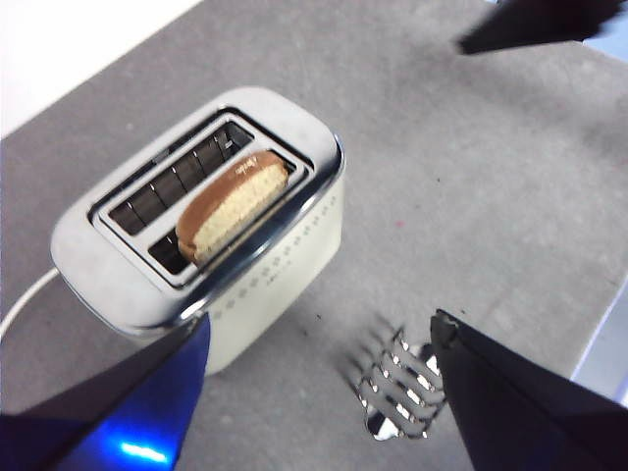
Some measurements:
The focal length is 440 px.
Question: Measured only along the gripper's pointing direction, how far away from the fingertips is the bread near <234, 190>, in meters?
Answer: Something like 0.211 m.

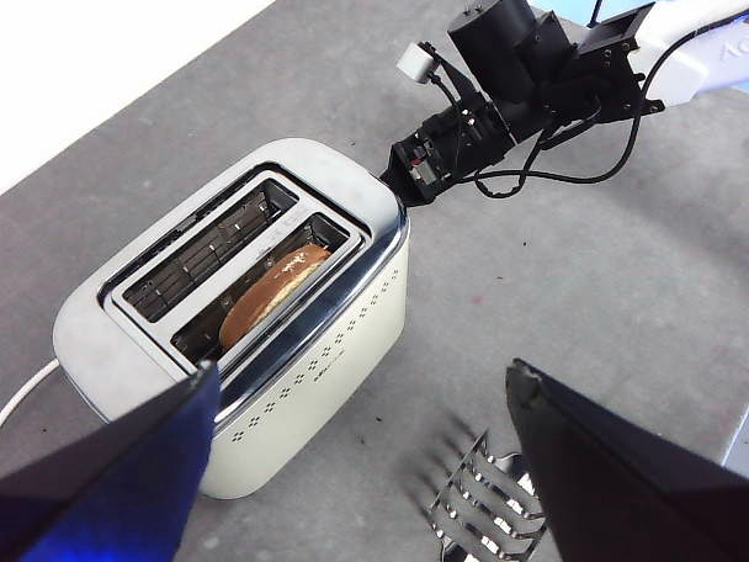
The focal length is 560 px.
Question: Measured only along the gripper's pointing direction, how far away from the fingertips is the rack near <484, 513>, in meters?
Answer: Something like 0.252 m.

